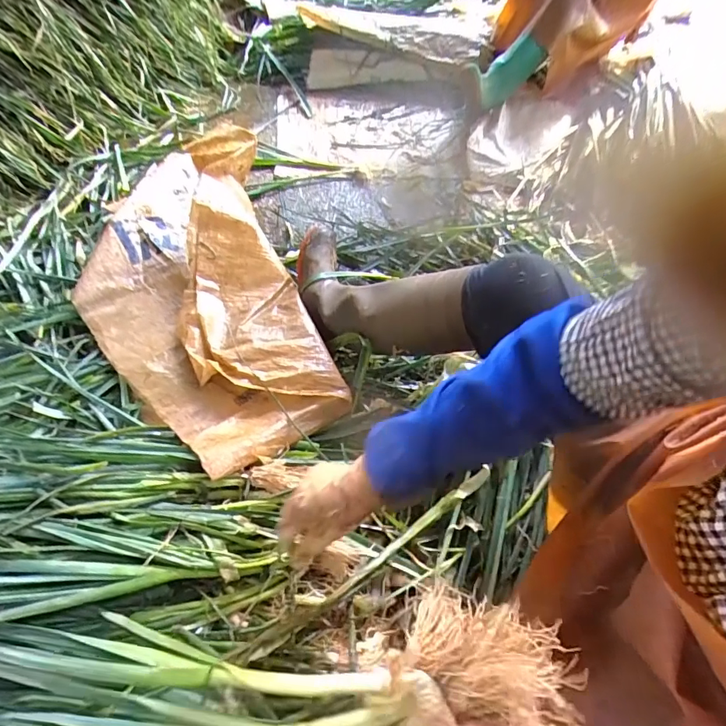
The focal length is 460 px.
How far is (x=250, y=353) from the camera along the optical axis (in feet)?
2.514

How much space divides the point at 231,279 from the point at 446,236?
483mm

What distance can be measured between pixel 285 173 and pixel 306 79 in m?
0.356

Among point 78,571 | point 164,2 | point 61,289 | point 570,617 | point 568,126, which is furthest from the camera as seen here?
point 568,126

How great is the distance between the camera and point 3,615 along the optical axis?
50.4 cm

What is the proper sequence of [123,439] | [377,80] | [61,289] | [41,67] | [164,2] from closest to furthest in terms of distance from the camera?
[123,439], [61,289], [41,67], [164,2], [377,80]

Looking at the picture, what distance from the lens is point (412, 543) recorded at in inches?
25.41

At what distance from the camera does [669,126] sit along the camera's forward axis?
1394mm

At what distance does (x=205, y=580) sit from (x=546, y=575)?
407 millimetres

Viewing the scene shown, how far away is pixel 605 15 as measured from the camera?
151.0cm

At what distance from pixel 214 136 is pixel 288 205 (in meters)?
0.219

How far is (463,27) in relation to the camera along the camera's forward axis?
4.585 feet

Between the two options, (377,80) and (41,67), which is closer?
(41,67)

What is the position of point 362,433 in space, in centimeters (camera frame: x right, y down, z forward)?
(0.0, 11.4, 74.6)

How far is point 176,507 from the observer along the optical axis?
0.606 m

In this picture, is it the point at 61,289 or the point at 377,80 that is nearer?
the point at 61,289

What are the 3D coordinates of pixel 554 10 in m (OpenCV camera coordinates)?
(0.567, -1.045, 1.359)

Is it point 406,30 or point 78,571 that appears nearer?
point 78,571

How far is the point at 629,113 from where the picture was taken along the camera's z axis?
4.582 ft

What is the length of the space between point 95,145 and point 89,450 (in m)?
0.860

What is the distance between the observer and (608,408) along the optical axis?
38.6 cm

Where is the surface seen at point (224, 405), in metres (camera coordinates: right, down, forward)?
(-0.228, 0.070, 0.757)

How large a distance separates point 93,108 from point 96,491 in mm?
1014
